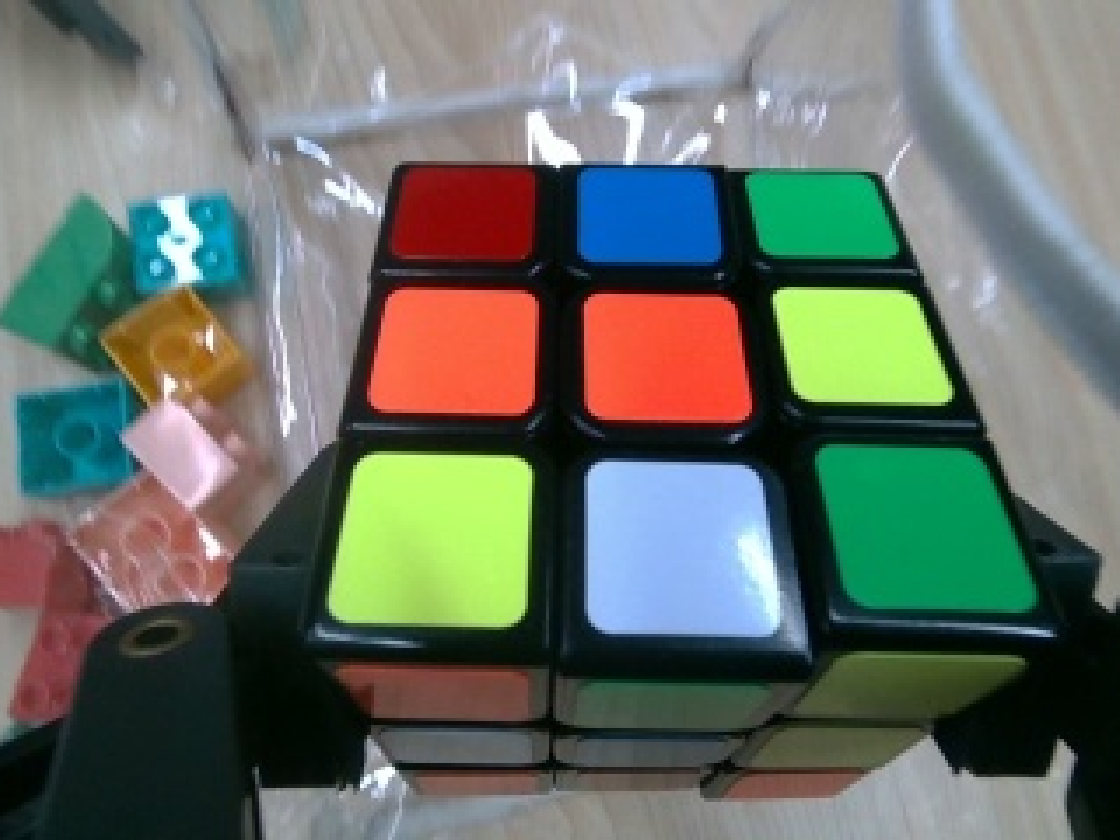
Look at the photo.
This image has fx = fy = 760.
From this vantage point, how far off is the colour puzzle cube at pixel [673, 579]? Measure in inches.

2.6

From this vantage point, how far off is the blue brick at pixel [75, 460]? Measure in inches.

9.0

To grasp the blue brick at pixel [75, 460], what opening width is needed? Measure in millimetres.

30

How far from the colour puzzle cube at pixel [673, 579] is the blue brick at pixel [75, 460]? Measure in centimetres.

22.6

